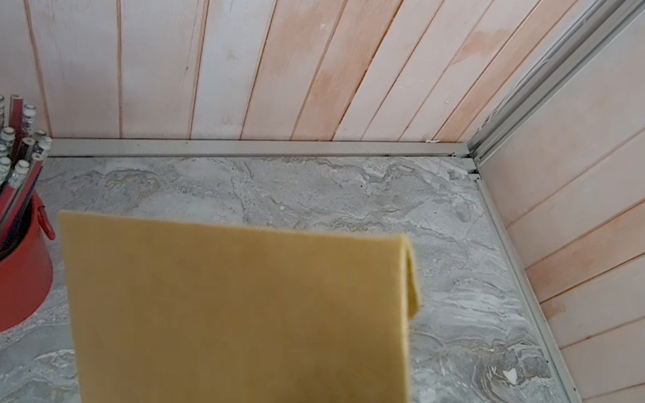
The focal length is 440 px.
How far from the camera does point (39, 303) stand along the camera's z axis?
41.1 cm

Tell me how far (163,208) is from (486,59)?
0.45 meters

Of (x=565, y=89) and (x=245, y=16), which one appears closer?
(x=245, y=16)

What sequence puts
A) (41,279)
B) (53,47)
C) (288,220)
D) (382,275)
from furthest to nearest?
1. (288,220)
2. (53,47)
3. (41,279)
4. (382,275)

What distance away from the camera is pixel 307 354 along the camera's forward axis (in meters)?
0.09

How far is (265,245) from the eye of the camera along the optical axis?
9.1cm

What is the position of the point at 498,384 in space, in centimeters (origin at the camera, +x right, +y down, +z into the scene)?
(21.9, 21.1, 53.4)

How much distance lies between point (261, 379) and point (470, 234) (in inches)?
22.99

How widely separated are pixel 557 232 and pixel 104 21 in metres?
0.63

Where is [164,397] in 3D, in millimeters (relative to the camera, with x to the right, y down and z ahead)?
(-43, 50, 127)

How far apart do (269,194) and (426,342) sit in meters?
0.25

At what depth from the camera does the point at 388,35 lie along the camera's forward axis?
0.51 metres

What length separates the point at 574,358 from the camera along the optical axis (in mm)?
628

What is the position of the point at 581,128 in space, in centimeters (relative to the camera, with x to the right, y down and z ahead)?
(36.8, -9.6, 59.1)

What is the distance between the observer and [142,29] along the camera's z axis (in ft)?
1.41

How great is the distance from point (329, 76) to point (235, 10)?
0.14m

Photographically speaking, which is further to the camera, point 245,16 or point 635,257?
point 635,257

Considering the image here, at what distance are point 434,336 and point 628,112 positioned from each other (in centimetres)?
36.9

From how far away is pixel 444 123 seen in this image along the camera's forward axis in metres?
0.69

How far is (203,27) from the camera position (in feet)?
1.46

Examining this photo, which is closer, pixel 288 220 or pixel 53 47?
pixel 53 47

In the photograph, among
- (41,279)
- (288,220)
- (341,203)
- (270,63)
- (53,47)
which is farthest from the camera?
(341,203)

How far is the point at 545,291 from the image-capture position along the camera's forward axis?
66.1 cm
